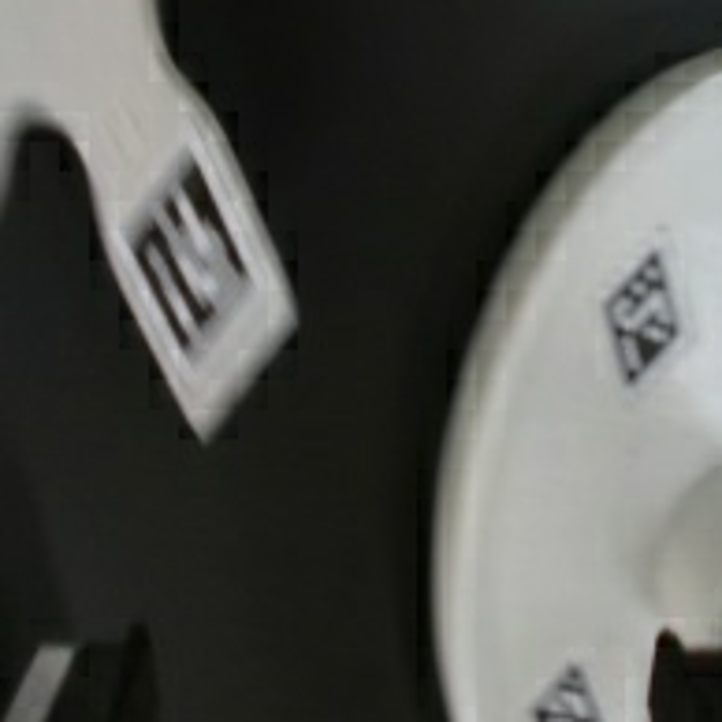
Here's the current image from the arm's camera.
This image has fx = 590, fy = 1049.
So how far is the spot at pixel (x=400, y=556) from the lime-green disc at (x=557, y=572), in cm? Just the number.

no lime-green disc in view

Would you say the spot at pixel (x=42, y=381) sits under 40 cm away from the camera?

yes

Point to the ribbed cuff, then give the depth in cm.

not found

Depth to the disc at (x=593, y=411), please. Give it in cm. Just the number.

19.6

